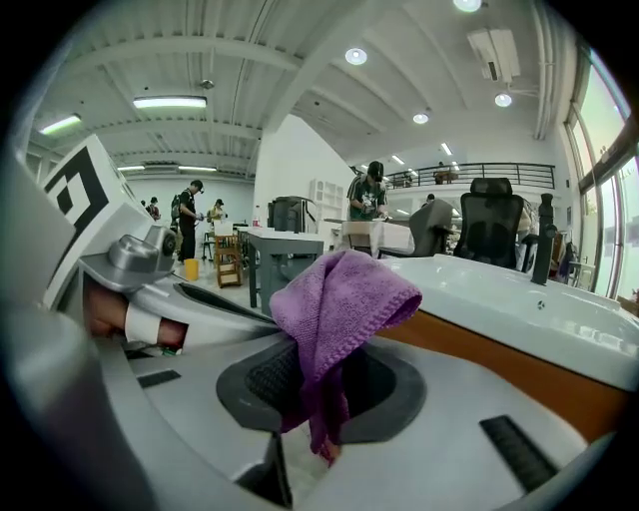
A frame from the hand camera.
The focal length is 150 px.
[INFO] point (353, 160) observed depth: 17.2 feet
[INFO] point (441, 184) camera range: 14.1 feet
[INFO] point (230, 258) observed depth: 8.6 feet
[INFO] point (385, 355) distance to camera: 0.2 feet
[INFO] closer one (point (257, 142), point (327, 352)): point (327, 352)
